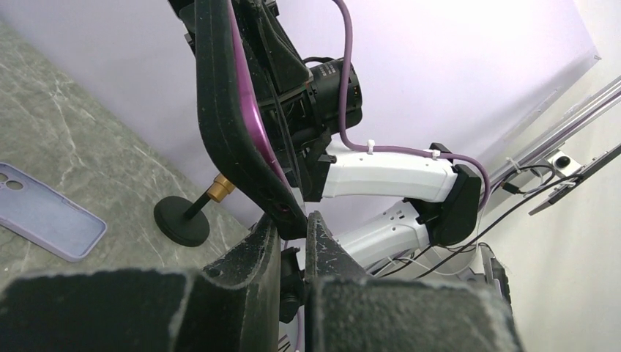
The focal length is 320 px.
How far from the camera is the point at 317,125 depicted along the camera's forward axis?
1.069ft

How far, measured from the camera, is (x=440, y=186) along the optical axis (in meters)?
0.408

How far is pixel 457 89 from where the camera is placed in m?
0.717

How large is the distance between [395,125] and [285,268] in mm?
697

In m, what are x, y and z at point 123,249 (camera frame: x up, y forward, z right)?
(-0.103, 0.452, -0.269)

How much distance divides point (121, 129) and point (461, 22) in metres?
0.747

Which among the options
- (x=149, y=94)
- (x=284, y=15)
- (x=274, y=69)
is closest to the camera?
(x=274, y=69)

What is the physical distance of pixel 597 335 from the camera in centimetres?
115.7

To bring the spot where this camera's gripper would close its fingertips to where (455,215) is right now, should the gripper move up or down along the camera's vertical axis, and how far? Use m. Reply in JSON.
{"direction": "down", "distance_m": 0.032}

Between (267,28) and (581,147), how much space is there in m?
0.983

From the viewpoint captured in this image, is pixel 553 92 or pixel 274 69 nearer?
pixel 274 69

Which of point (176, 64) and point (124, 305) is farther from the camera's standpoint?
point (176, 64)

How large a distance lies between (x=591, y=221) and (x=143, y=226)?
1.235 m

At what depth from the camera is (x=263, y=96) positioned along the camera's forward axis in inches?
8.51

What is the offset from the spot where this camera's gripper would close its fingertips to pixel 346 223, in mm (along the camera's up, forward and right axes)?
(-97, 650, 98)

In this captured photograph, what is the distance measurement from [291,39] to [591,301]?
1.323 metres

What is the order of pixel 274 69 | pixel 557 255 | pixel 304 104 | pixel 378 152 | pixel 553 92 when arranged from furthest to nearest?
pixel 557 255 → pixel 553 92 → pixel 378 152 → pixel 304 104 → pixel 274 69

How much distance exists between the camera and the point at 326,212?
0.788 metres

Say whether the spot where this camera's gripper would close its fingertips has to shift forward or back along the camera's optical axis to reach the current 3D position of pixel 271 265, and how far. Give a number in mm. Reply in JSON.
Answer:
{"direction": "back", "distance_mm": 67}

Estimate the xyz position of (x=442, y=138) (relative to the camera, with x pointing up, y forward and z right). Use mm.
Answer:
(94, 757, 320)

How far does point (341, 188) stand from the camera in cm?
37.7

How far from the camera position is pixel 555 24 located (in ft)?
2.275

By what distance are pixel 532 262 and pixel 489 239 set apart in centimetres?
19.1

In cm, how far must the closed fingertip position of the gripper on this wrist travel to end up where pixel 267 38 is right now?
10.3

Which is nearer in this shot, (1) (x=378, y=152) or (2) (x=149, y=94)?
(1) (x=378, y=152)

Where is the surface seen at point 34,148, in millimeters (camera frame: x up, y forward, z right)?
(43, 457, -402)

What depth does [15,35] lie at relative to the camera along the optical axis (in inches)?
23.48
